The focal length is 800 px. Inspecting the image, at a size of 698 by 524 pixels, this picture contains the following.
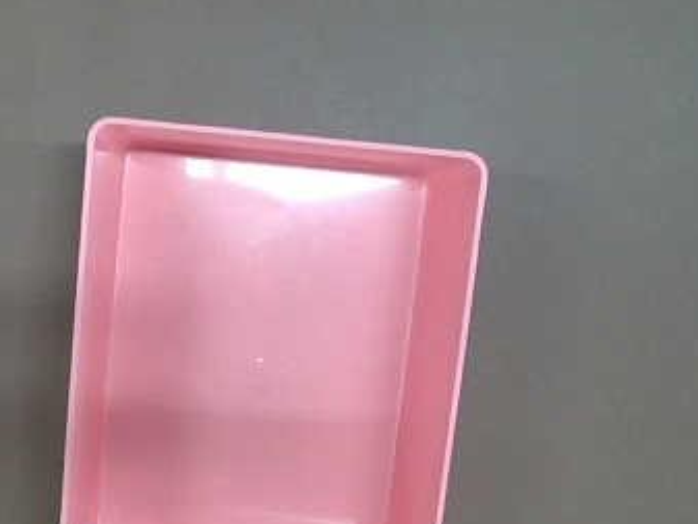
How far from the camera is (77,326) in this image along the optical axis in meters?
0.472

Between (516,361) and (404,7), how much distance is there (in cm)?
27.0

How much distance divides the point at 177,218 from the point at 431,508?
26.4cm

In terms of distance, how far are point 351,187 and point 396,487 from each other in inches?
8.80

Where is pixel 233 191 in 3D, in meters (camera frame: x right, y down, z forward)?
(-0.084, -0.050, 0.574)

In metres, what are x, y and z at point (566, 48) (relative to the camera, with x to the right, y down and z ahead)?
(0.152, -0.152, 0.604)

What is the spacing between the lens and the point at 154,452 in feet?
1.909

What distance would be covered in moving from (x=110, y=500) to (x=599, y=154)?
0.442 meters

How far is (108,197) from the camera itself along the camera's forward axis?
0.521 metres

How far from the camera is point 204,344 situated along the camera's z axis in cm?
58.0

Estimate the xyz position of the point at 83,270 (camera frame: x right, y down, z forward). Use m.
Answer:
(-0.161, 0.005, 0.471)

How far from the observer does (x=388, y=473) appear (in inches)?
23.99

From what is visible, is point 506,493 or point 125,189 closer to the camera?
point 125,189

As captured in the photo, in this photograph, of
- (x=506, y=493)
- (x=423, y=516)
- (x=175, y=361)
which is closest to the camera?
(x=423, y=516)

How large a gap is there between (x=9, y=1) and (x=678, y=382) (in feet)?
1.850

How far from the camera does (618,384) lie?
632 mm

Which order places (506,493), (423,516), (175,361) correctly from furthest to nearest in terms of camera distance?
(506,493) > (175,361) > (423,516)

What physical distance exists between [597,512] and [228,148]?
39.5 cm

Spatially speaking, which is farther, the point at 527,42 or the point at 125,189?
the point at 527,42

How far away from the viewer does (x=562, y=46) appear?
0.603 m

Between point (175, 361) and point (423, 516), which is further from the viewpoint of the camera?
point (175, 361)

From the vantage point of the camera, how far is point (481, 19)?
0.593 m

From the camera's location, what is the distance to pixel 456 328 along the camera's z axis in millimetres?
514
